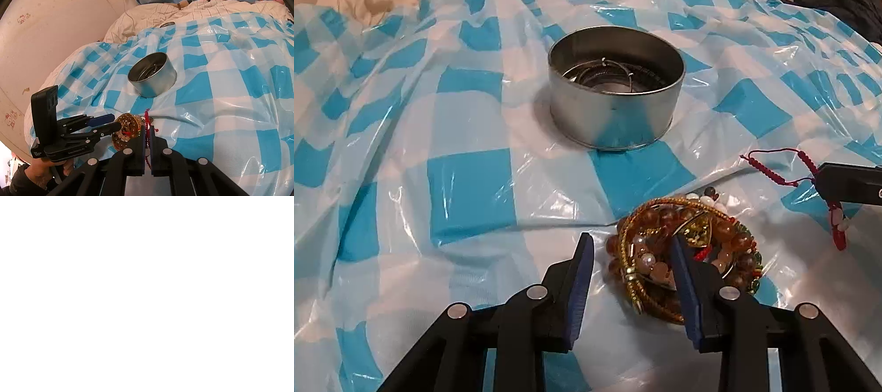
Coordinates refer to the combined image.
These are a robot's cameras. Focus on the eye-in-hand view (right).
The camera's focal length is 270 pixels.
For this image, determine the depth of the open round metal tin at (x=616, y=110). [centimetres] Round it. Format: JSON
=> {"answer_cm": 16}
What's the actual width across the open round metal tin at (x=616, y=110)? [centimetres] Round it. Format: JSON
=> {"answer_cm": 9}
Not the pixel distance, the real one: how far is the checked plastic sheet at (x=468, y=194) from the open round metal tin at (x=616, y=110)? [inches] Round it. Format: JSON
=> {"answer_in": 4}
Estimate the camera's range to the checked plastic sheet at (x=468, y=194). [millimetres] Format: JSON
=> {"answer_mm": 137}
